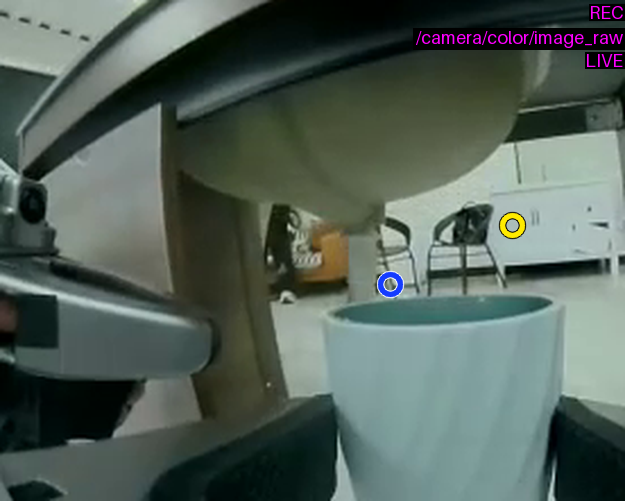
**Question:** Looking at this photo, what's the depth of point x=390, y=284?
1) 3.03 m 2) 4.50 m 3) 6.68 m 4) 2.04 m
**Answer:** 1

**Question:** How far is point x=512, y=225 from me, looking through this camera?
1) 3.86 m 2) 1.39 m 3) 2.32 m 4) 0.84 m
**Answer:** 3

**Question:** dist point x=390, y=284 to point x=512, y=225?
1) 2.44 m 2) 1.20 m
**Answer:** 2

